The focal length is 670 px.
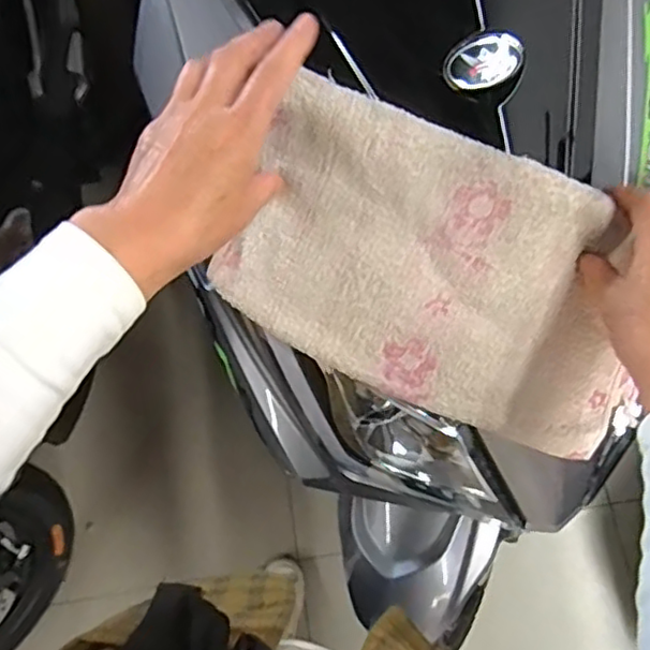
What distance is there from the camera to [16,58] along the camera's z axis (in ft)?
3.652

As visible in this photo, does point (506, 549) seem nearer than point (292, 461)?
No

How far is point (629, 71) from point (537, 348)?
202mm

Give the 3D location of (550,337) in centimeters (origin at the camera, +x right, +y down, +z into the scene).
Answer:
(15.7, 0.9, 46.3)

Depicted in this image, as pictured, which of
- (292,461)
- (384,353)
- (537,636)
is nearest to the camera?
(384,353)

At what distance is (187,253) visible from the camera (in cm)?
37.7

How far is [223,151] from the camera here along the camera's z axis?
1.244 ft

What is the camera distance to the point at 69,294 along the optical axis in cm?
35.5

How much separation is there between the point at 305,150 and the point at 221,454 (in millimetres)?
989

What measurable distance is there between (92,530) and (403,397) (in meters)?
0.983

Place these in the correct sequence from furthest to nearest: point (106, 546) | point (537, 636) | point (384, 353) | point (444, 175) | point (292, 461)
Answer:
point (106, 546) > point (537, 636) > point (292, 461) > point (384, 353) > point (444, 175)

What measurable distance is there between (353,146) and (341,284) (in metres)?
0.093

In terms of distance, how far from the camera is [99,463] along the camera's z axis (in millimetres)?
1303

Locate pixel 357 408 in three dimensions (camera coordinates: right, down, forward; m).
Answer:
(0.028, 0.071, 0.570)

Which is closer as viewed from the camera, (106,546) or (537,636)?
(537,636)

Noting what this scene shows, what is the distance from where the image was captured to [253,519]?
4.294ft

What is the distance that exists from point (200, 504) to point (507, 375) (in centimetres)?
97.9

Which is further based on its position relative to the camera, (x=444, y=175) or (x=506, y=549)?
(x=506, y=549)

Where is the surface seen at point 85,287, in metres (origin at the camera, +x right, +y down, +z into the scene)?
(-0.123, -0.019, 0.356)

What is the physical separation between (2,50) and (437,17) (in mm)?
859

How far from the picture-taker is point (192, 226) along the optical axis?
14.84 inches

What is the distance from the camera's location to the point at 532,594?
1035 mm

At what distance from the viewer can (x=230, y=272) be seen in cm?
47.7
